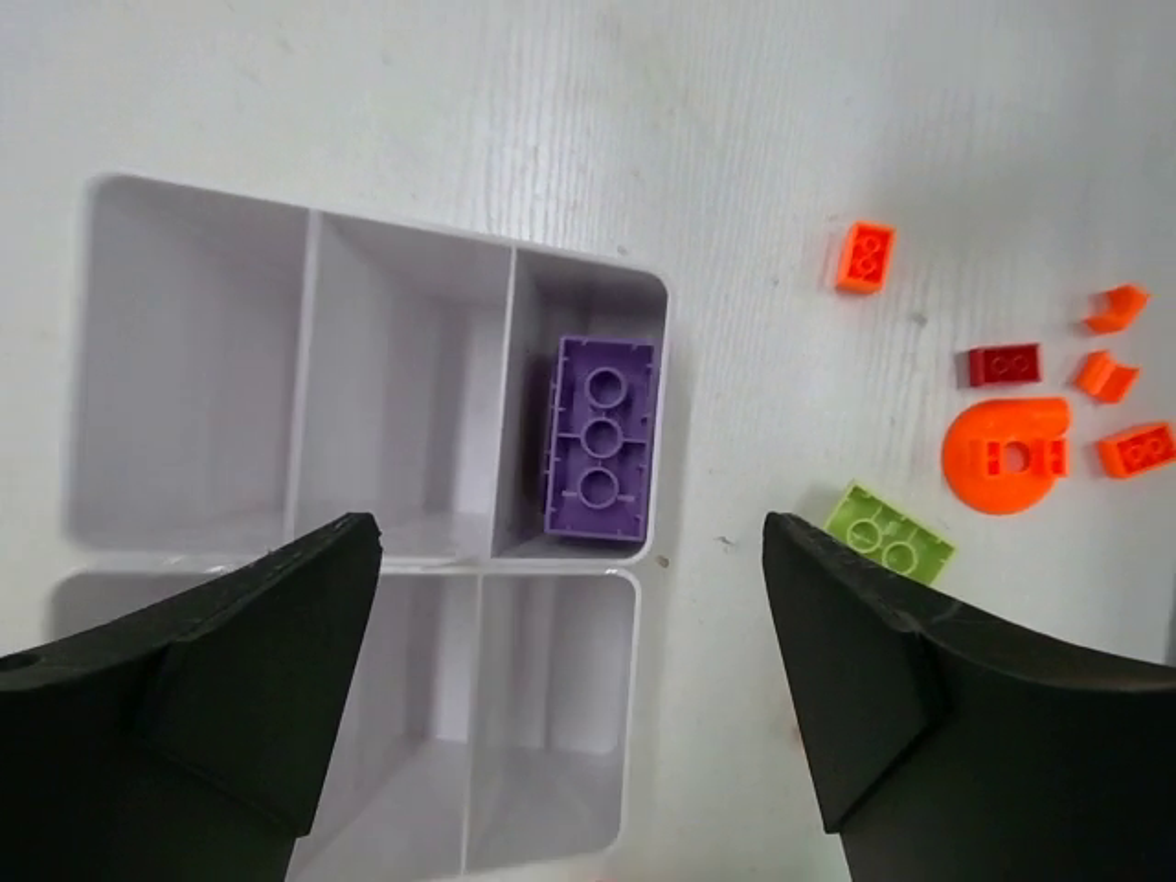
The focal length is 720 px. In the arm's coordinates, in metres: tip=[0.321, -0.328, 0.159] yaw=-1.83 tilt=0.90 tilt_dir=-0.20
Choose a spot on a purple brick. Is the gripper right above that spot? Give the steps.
Purple brick: at (598, 469)
Spot straight below the gripper: (595, 504)
Gap right in the picture: about 0.001 m
Gap up in the picture: about 0.011 m
Picture right, in the arm's axes = (cos(yaw), sin(yaw)) = (cos(-1.83), sin(-1.83)) = (-0.256, -0.967)
Picture up, in the arm's axes = (-sin(yaw), cos(yaw)) = (0.967, -0.256)
Move = gap right * picture right + gap up * picture up = 0.001 * (-0.256, -0.967) + 0.011 * (0.967, -0.256) = (0.010, -0.004) m
Goal = tip + move = (0.321, -0.328) + (0.010, -0.004) = (0.331, -0.332) m
Distance to move = sqrt(0.010^2 + (-0.004)^2) = 0.011 m
Lined up (within 0.02 m)? 0.011 < 0.02, so yes
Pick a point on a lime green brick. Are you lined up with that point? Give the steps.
Lime green brick: at (884, 533)
Spot straight below the gripper: (595, 504)
Gap right in the picture: about 0.107 m
Gap up in the picture: about -0.015 m
Picture right, in the arm's axes = (cos(yaw), sin(yaw)) = (cos(-1.83), sin(-1.83)) = (-0.256, -0.967)
Picture up, in the arm's axes = (-sin(yaw), cos(yaw)) = (0.967, -0.256)
Move = gap right * picture right + gap up * picture up = 0.107 * (-0.256, -0.967) + (-0.015) * (0.967, -0.256) = (-0.042, -0.100) m
Goal = tip + move = (0.321, -0.328) + (-0.042, -0.100) = (0.279, -0.428) m
Distance to move = sqrt((-0.042)^2 + (-0.100)^2) = 0.108 m
Lined up (within 0.02 m)? 0.108 >= 0.02, so no
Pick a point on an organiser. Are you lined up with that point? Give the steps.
Organiser: at (230, 412)
Spot straight below the gripper: (595, 504)
Gap right in the picture: about -0.118 m
Gap up in the picture: about 0.030 m
Picture right, in the arm's axes = (cos(yaw), sin(yaw)) = (cos(-1.83), sin(-1.83)) = (-0.256, -0.967)
Picture up, in the arm's axes = (-sin(yaw), cos(yaw)) = (0.967, -0.256)
Move = gap right * picture right + gap up * picture up = -0.118 * (-0.256, -0.967) + 0.030 * (0.967, -0.256) = (0.059, 0.106) m
Goal = tip + move = (0.321, -0.328) + (0.059, 0.106) = (0.380, -0.222) m
Distance to move = sqrt(0.059^2 + 0.106^2) = 0.121 m
Lined up (within 0.02 m)? 0.121 >= 0.02, so no
